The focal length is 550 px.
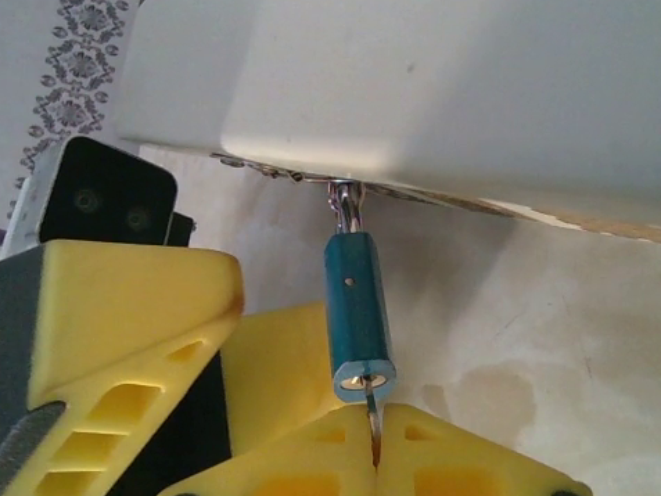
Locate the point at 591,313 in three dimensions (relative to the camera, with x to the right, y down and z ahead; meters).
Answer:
(0.057, 0.015, 0.117)

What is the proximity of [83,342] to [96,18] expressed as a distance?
26.27 inches

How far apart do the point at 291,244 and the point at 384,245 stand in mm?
70

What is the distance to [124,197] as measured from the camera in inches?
7.51

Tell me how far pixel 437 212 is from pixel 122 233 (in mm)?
106

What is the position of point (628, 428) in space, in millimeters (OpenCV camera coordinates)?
(59, 36, 106)

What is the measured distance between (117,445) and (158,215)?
10.5 cm

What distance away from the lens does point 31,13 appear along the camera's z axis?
619 millimetres

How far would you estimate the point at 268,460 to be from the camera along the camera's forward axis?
74 mm

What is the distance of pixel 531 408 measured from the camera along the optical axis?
0.413 feet

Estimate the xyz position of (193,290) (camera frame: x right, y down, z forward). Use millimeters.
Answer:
(-26, 8, 107)

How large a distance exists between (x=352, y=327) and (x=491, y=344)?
63 mm

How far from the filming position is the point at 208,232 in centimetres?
35.1

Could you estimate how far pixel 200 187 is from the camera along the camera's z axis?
38.4 centimetres

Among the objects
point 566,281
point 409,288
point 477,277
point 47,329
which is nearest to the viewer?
point 47,329

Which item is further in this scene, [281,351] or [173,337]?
[281,351]

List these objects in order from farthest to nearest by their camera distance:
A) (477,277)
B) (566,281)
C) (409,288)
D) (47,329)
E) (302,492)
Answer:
1. (409,288)
2. (477,277)
3. (566,281)
4. (47,329)
5. (302,492)

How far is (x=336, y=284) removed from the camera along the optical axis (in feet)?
0.313

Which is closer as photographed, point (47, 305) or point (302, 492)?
point (302, 492)

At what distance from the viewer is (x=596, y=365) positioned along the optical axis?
0.114 meters

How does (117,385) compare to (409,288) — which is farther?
(409,288)

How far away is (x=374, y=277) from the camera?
0.317 ft

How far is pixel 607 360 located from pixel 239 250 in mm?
219
